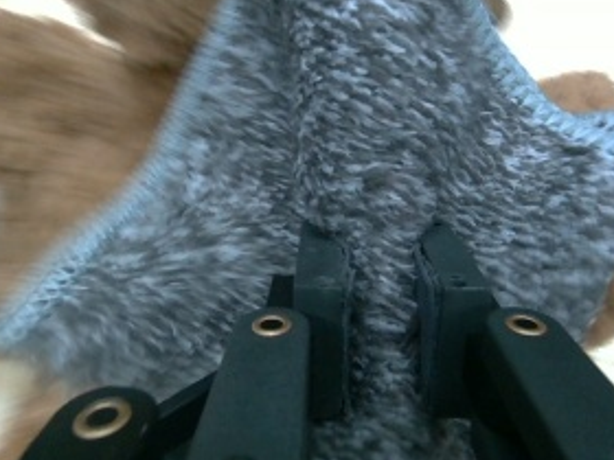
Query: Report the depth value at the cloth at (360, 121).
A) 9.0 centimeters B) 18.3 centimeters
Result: A
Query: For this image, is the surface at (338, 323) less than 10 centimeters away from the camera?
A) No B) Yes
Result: B
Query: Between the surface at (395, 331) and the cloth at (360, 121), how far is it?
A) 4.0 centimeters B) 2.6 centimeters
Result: A
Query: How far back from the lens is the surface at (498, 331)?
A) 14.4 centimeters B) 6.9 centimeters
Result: B
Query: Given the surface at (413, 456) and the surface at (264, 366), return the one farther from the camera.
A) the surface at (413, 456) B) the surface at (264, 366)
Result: A
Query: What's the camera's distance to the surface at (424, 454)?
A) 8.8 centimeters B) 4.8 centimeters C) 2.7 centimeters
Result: A
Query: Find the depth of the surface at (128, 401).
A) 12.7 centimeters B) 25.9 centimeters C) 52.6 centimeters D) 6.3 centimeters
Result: D
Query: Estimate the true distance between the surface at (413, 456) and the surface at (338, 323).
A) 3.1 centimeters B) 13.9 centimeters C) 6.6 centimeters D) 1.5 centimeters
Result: A
